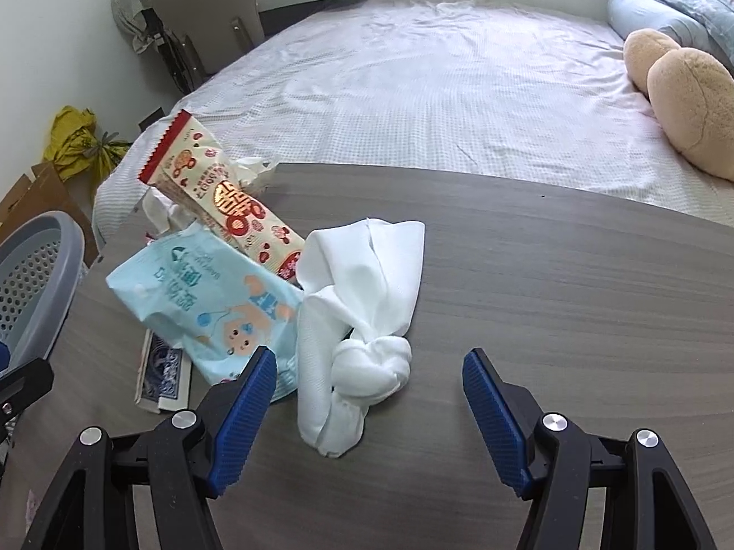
**Next, the distance between the light blue wet-wipe pack at (212, 303) and the red-and-cream snack wrapper at (188, 167). Use centimetres. Round it.**
7

**Does the knotted white cloth at (358, 273) stretch wider than 2 centimetres?**
Yes

